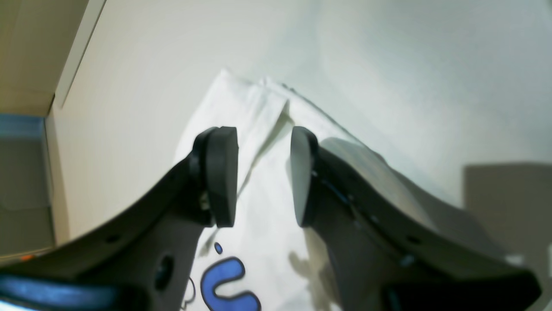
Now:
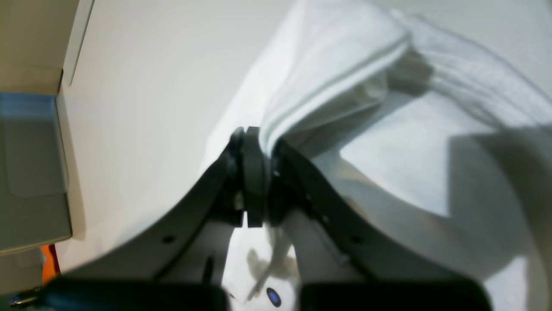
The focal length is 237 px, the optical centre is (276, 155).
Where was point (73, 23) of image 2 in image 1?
[67, 55]
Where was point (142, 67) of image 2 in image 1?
[128, 94]
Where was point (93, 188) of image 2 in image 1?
[79, 197]
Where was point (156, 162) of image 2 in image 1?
[137, 168]
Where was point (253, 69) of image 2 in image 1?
[205, 99]
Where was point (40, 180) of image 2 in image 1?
[25, 194]
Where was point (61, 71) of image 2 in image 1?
[53, 95]
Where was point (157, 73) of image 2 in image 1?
[140, 100]
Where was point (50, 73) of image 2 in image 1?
[42, 97]
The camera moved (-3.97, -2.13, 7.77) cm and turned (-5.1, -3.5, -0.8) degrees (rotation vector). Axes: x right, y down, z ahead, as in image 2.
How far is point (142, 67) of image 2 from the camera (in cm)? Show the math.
In image 1: (128, 94)
Lens distortion: small
Corrected for the turn = (128, 94) rotated by (5.1, 3.5, 0.8) degrees = (145, 72)
Shift in y = 72 - 67 = 5 px, too small to triangulate
Depth ~ 26.1 cm
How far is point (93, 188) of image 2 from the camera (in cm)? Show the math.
In image 1: (79, 197)
Lens distortion: small
Corrected for the turn = (79, 197) rotated by (5.1, 3.5, 0.8) degrees = (104, 172)
Shift in y = 172 - 188 = -16 px
Pixels from centre = 172 - 155 = 17 px
Depth = (focal length * move down - pixels from centre * move ahead) / shift = (237 * (-2.13) - 17 * 7.77) / (-16) = (-504.81 - 132.09) / (-16) = -636.9 / (-16) = 39.8 cm
